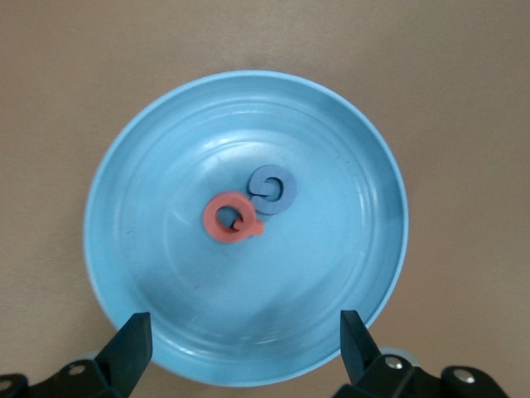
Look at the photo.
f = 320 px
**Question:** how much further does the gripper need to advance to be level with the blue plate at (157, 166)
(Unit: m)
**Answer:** 0.043 m

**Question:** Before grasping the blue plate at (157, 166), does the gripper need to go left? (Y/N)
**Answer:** Y

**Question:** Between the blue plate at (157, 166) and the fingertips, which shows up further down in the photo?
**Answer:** the fingertips

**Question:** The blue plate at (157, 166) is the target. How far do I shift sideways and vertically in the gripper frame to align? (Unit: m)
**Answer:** left 0.056 m, up 0.076 m

